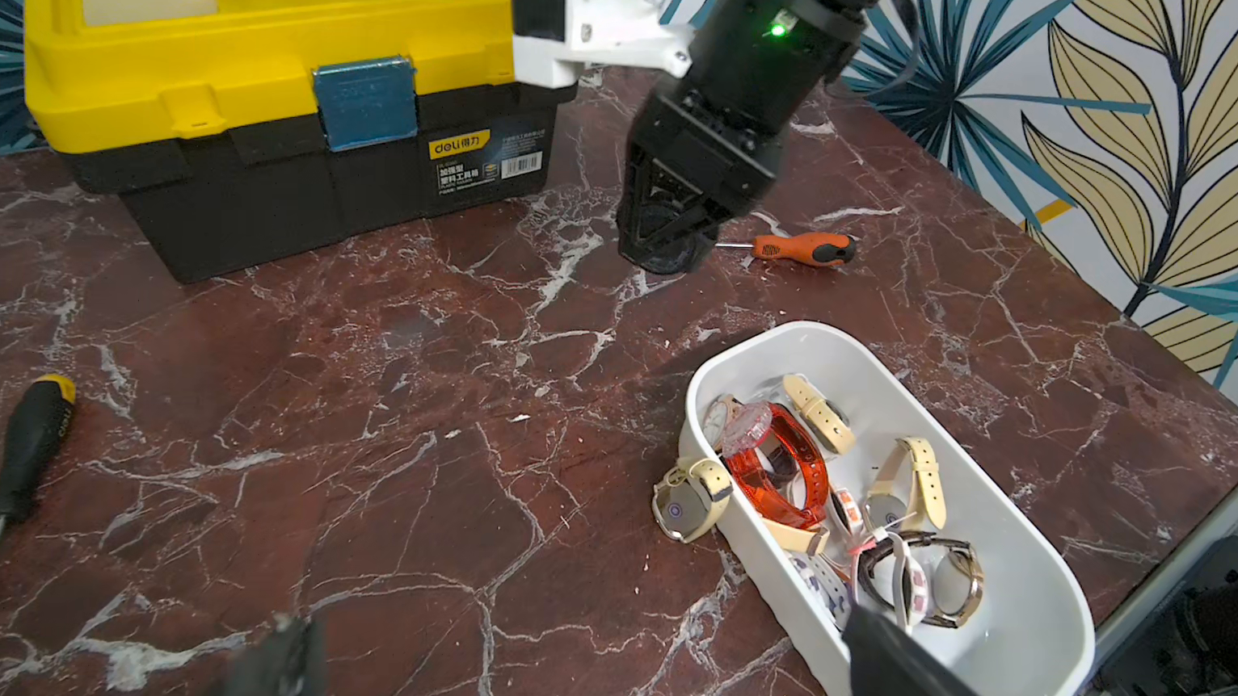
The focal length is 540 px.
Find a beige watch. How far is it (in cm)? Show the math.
Pixel: (684, 499)
Edges: (667, 472), (716, 521)
Size in pixels = sqrt((716 - 667)^2 + (521 - 472)^2) = 69 px
True size ≈ 4.2 cm
Depth = focal length * true size / size in pixels = 540 * 4.2 / 69 = 32.9 cm
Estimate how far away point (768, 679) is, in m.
0.328
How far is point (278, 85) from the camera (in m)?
0.344
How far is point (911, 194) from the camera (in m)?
0.649
